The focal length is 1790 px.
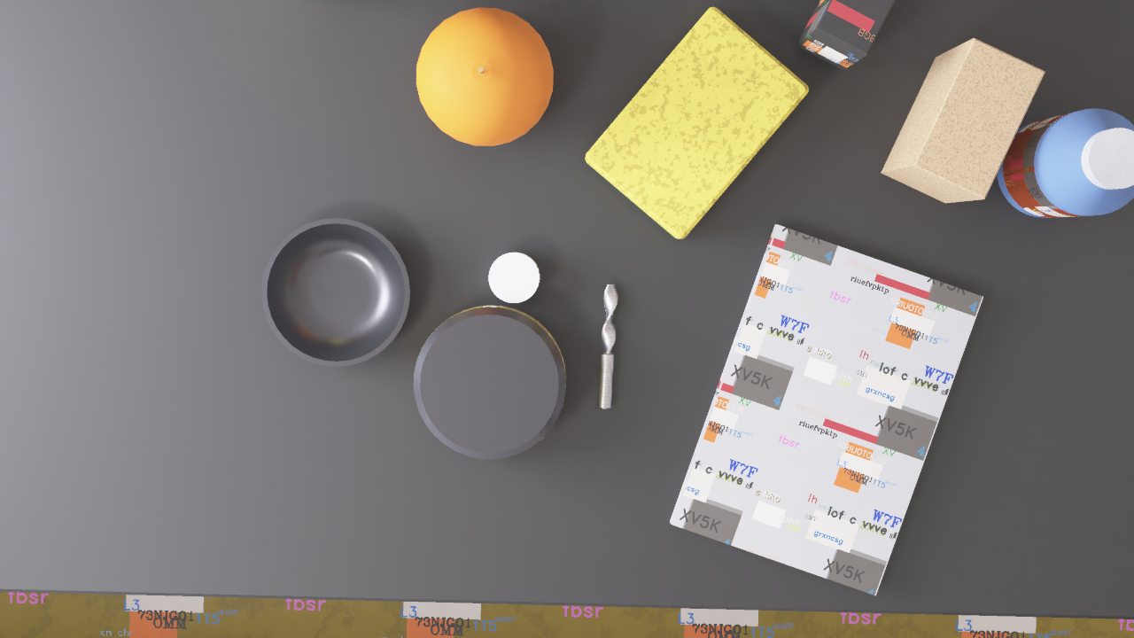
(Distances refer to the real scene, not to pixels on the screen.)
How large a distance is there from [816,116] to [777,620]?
105.6 centimetres

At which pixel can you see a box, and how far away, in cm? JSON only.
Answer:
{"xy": [963, 122], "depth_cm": 92.1}

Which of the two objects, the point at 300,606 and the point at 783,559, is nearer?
the point at 783,559

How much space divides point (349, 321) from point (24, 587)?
0.244 meters

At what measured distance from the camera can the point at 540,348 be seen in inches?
39.01

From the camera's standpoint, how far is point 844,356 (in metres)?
1.014

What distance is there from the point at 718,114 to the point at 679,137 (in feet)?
0.082

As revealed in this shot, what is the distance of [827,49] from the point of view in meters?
0.975

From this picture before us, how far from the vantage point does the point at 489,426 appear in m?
0.993

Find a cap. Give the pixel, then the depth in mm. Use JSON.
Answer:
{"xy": [514, 277], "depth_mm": 1004}

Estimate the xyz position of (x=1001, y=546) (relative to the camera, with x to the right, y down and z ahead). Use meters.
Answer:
(0.250, 0.131, 1.030)

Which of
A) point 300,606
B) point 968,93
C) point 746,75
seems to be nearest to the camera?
point 968,93

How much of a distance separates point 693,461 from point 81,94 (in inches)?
15.99

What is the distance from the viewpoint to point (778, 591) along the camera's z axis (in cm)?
103.2

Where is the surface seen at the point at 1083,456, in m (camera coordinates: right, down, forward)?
(0.297, 0.079, 1.028)

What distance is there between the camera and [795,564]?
1.019m

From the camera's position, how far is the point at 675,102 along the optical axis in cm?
99.1

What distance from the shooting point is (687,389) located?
102.7 centimetres
